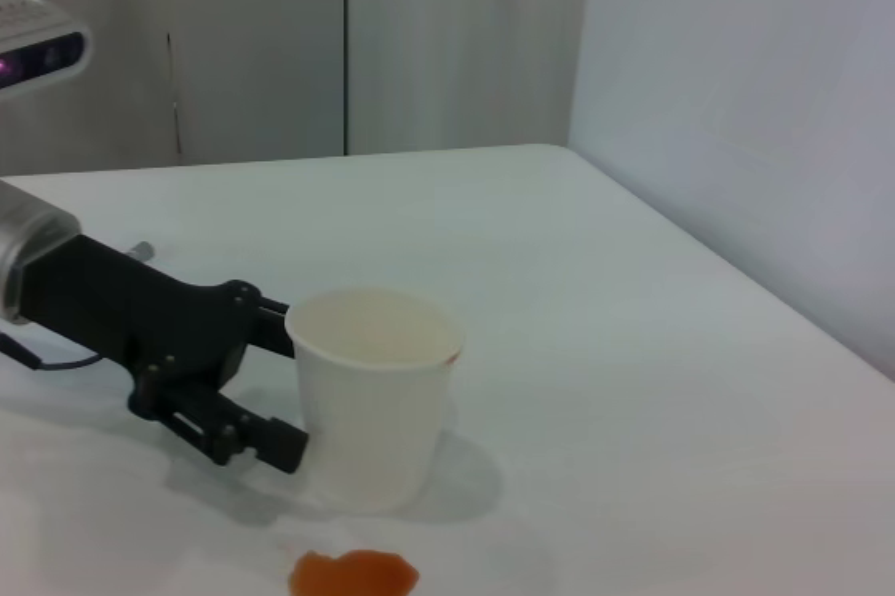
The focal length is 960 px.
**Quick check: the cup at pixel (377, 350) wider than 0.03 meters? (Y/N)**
Y.

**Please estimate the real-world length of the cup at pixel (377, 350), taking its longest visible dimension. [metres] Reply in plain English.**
It measures roughly 0.096 meters.

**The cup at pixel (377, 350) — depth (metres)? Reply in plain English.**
0.429 meters or so.

